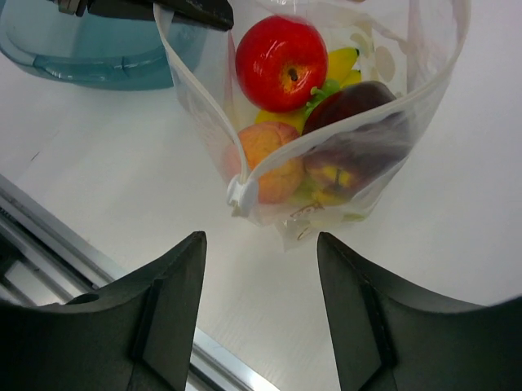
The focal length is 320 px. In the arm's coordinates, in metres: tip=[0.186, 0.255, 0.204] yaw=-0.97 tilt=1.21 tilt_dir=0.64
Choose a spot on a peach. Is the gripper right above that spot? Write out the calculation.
Peach: pixel (262, 138)
Going straight down, the gripper lands at: (284, 279)
Offset right in the picture ≈ -0.006 m
Offset up in the picture ≈ 0.088 m
Picture right, in the arm's axes = (cos(yaw), sin(yaw)) = (cos(-0.97), sin(-0.97)) = (0.565, -0.825)
Picture up, in the arm's axes = (-sin(yaw), cos(yaw)) = (0.825, 0.565)
Move = offset right × picture right + offset up × picture up = -0.006 × (0.565, -0.825) + 0.088 × (0.825, 0.565) = (0.069, 0.055) m
Goal = tip + move = (0.186, 0.255) + (0.069, 0.055) = (0.255, 0.310) m
Length of the move = √(0.069² + 0.055²) = 0.088 m
Lined up (within 0.02 m)? 0.088 ≥ 0.02, so no
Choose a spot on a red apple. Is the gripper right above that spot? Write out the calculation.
Red apple: pixel (281, 56)
Going straight down, the gripper lands at: (284, 279)
Offset right in the picture ≈ 0.010 m
Offset up in the picture ≈ 0.154 m
Picture right, in the arm's axes = (cos(yaw), sin(yaw)) = (cos(-0.97), sin(-0.97)) = (0.565, -0.825)
Picture up, in the arm's axes = (-sin(yaw), cos(yaw)) = (0.825, 0.565)
Move = offset right × picture right + offset up × picture up = 0.010 × (0.565, -0.825) + 0.154 × (0.825, 0.565) = (0.133, 0.079) m
Goal = tip + move = (0.186, 0.255) + (0.133, 0.079) = (0.319, 0.334) m
Length of the move = √(0.133² + 0.079²) = 0.155 m
Lined up (within 0.02 m)? 0.155 ≥ 0.02, so no
